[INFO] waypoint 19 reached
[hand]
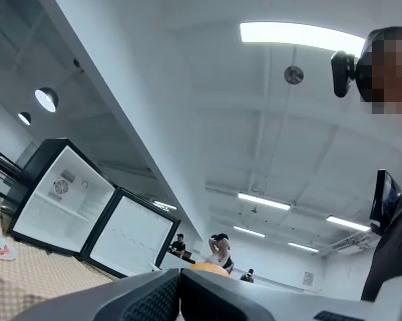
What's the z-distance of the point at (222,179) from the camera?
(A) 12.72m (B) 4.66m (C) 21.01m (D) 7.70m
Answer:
B
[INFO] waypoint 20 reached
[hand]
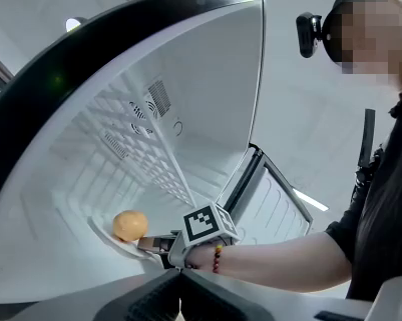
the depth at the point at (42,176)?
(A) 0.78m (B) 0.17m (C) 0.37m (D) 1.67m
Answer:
B
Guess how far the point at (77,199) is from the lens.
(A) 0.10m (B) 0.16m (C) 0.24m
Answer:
C
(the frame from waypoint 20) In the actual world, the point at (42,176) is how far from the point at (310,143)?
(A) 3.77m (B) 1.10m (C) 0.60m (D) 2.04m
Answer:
A
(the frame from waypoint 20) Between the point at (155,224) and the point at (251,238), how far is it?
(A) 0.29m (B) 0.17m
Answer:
A
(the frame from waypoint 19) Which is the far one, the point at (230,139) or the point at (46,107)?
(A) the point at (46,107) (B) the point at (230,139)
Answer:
B
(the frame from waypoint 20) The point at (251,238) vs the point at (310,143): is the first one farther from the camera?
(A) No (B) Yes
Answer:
A
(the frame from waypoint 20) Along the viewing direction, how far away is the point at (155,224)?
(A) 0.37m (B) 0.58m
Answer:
A
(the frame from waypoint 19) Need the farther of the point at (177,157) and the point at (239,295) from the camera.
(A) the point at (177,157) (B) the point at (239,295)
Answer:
A
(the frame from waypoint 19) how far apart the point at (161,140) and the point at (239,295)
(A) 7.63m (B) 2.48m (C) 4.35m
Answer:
B
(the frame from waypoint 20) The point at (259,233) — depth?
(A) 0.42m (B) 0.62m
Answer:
A
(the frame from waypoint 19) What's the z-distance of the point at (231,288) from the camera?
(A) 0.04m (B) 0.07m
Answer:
B
